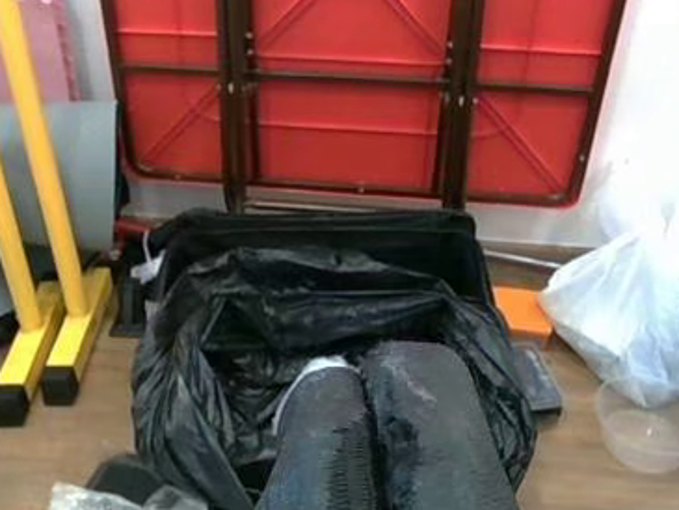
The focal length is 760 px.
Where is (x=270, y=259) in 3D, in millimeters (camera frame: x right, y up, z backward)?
(-102, -6, -1137)

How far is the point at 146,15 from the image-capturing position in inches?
51.71

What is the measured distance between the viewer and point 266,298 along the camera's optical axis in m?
1.156

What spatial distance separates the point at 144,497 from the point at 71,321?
403mm

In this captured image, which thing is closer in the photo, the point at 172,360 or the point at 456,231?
the point at 172,360

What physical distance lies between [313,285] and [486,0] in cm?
54.7

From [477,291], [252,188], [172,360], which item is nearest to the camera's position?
[172,360]

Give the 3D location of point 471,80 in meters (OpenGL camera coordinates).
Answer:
(0.218, 0.286, -1.246)

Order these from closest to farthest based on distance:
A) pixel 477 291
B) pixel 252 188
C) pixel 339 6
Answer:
pixel 477 291 → pixel 339 6 → pixel 252 188

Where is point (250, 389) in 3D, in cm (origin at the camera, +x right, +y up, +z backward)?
(-13.2, -20.1, -112.9)

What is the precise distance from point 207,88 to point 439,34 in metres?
0.425

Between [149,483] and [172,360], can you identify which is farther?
[149,483]

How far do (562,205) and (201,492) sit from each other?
0.862 m

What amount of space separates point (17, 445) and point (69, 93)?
2.115 ft

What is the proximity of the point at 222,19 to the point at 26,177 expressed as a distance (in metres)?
0.413

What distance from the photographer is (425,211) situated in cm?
116.6

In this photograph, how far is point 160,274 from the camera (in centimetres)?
111.1

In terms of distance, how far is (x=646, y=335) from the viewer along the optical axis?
1263 mm

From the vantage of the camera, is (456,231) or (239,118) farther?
(239,118)

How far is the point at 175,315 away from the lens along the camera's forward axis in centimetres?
105.8

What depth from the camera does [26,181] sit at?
1.240 metres

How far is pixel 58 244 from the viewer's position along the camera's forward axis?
4.201 ft

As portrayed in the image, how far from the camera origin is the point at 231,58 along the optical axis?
1266 mm
